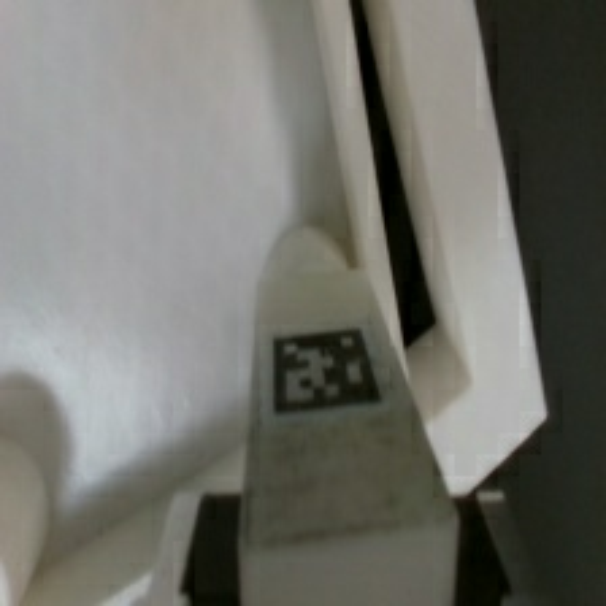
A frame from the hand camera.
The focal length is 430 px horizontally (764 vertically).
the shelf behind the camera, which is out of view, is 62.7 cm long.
If I'm looking through this camera, how far away is the surface at (569,347)?
Answer:
163 mm
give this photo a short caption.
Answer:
a tagged gripper finger beside a white edge with a dark gap.
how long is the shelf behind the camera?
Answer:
62.7 cm
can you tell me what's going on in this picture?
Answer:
it's a blurry close-up of a pale gripper finger with a black and white square marker on it, over a smooth whitish surface next to a white edge with a dark slot.
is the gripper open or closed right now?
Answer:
it looks open, with a gap between the two fingertips.
